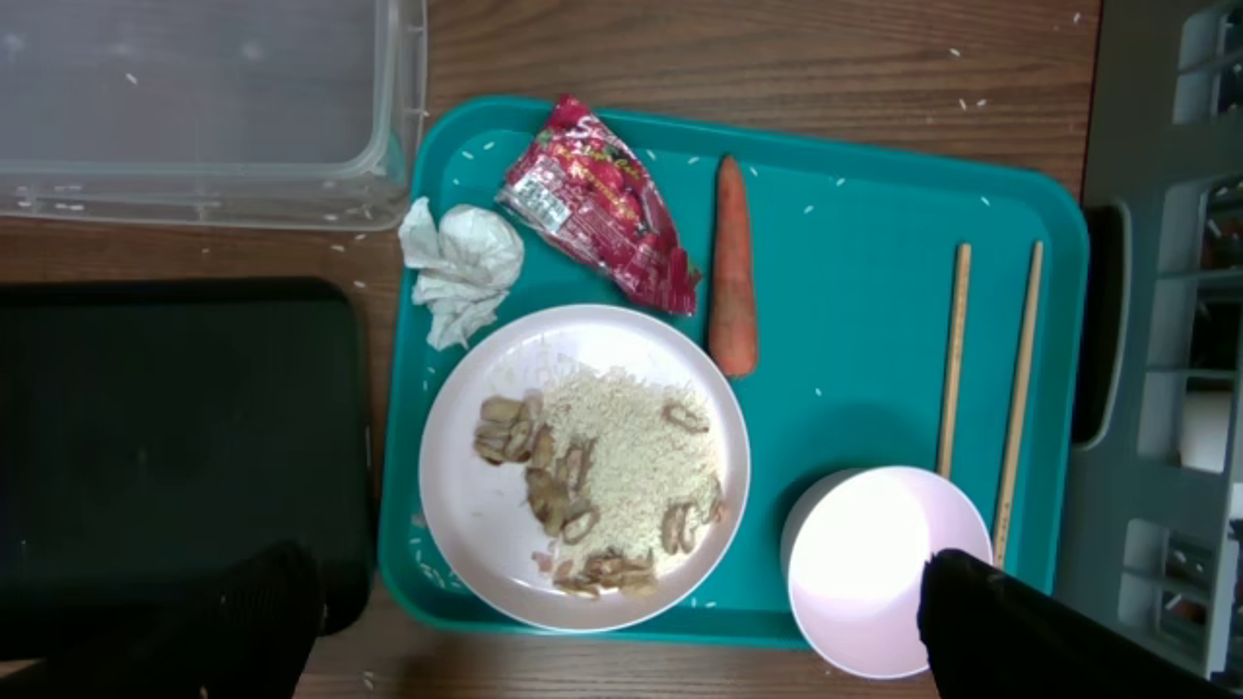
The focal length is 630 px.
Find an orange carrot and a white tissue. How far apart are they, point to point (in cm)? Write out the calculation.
Orange carrot: pixel (731, 321), depth ~ 35.6 cm
White tissue: pixel (469, 255), depth ~ 33.2 cm
Gap in the image plane ~ 14.6 cm
Depth gap = 35.6 - 33.2 = 2.4 cm
Total distance = sqrt(gap in the image plane**2 + depth gap**2) = sqrt(14.6**2 + 2.4**2) = 14.8 cm
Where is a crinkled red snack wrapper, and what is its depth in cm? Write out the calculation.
Pixel: (579, 193)
Edges: (532, 145), (697, 281)
Size in the image = sqrt((697 - 532)**2 + (281 - 145)**2) = 214 px
Real size ~ 11.9 cm
Depth = focal length * real size / size in the image = 630 * 11.9 / 214 = 35.0 cm
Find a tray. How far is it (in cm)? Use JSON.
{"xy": [865, 212], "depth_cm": 38.9}
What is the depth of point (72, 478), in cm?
34.4
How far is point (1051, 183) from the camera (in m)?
0.386
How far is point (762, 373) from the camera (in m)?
0.384
